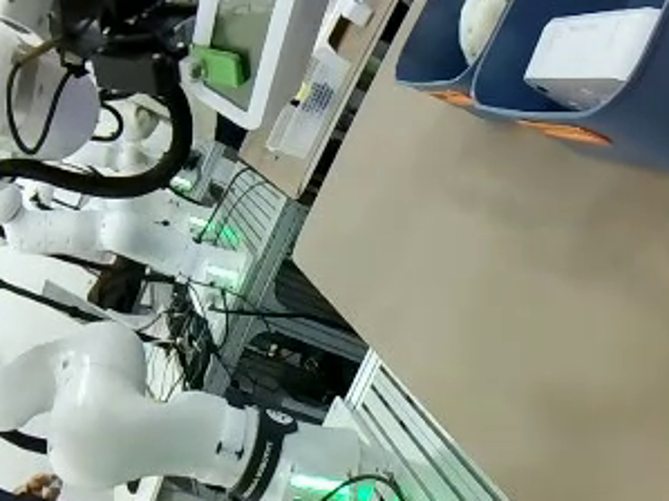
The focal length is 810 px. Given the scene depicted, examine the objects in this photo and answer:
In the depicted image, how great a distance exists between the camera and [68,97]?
2.243 feet

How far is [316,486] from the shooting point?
1.019 metres

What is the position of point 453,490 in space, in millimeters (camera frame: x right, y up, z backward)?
(124, -257, -836)

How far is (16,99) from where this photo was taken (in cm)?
63.8

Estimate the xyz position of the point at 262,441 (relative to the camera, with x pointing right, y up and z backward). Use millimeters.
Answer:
(-97, -247, -1040)

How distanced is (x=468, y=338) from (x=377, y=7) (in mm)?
1610

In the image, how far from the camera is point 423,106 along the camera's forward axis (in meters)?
0.934

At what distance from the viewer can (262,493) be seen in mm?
1049

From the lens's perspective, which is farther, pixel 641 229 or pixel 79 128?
pixel 79 128

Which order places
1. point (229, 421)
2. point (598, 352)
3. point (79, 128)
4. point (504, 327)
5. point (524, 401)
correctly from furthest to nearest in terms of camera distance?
point (229, 421)
point (79, 128)
point (504, 327)
point (524, 401)
point (598, 352)

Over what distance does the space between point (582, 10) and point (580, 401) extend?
0.966ft

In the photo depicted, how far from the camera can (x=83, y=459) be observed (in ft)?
3.016

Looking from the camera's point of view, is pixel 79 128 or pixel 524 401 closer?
pixel 524 401

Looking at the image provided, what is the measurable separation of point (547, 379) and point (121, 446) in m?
0.605

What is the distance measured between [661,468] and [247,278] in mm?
1941

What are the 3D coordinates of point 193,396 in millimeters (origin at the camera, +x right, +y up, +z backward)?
(-187, -188, -1044)

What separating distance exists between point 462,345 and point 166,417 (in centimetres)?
49.4

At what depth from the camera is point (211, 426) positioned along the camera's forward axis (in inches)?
40.22

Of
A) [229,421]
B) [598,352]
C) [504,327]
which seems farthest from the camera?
[229,421]

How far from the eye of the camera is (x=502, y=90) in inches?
22.29

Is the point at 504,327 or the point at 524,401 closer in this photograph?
the point at 524,401

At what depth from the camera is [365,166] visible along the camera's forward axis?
3.419 ft

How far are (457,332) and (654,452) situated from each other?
263mm
